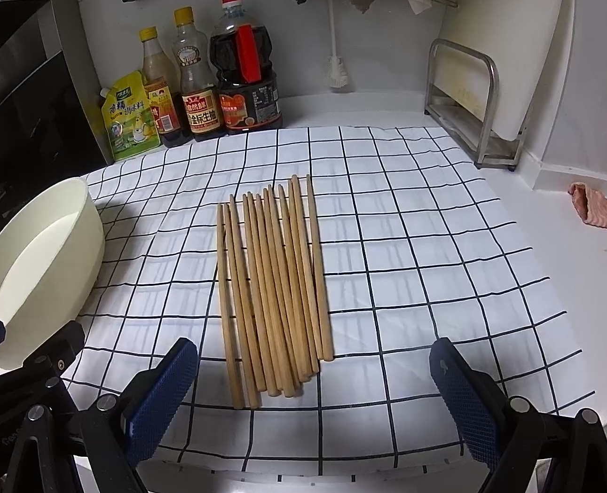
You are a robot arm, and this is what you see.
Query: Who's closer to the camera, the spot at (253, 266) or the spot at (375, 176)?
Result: It's the spot at (253, 266).
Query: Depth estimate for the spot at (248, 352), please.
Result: About 20.8 centimetres.
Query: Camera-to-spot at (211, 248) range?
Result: I'd say 29.4 centimetres.
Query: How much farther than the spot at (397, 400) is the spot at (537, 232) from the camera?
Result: 10.0 centimetres behind.
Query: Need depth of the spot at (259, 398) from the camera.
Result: I'd estimate 18.3 centimetres.
